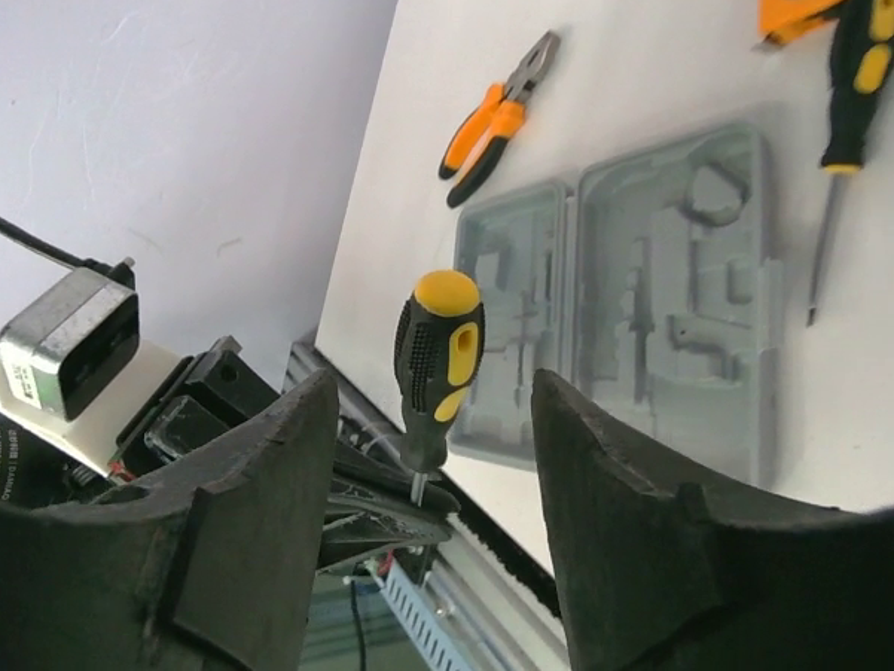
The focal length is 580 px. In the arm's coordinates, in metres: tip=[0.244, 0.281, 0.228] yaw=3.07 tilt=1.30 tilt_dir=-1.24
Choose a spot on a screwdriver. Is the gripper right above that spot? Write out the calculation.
Screwdriver: at (441, 332)
Going straight down, the gripper lands at: (813, 399)
Error right in the picture: about -0.004 m
Error up in the picture: about 0.013 m
Picture right, in the arm's axes = (cos(yaw), sin(yaw)) = (cos(3.07), sin(3.07)) = (-0.997, 0.072)
Picture up, in the arm's axes = (-sin(yaw), cos(yaw)) = (-0.072, -0.997)
Move = error right * picture right + error up * picture up = -0.004 * (-0.997, 0.072) + 0.013 * (-0.072, -0.997) = (0.003, -0.013) m
Goal = tip + move = (0.244, 0.281) + (0.003, -0.013) = (0.247, 0.268) m
Length of the move = sqrt(0.003^2 + (-0.013)^2) = 0.013 m
Lined up (within 0.02 m)? 0.013 < 0.02, so yes
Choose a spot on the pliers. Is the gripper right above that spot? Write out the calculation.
Pliers: at (497, 119)
Going straight down, the gripper lands at: (813, 399)
Error right in the picture: about -0.198 m
Error up in the picture: about 0.229 m
Picture right, in the arm's axes = (cos(yaw), sin(yaw)) = (cos(3.07), sin(3.07)) = (-0.997, 0.072)
Picture up, in the arm's axes = (-sin(yaw), cos(yaw)) = (-0.072, -0.997)
Move = error right * picture right + error up * picture up = -0.198 * (-0.997, 0.072) + 0.229 * (-0.072, -0.997) = (0.181, -0.243) m
Goal = tip + move = (0.244, 0.281) + (0.181, -0.243) = (0.425, 0.038) m
Length of the move = sqrt(0.181^2 + (-0.243)^2) = 0.303 m
Lined up (within 0.02 m)? 0.303 >= 0.02, so no
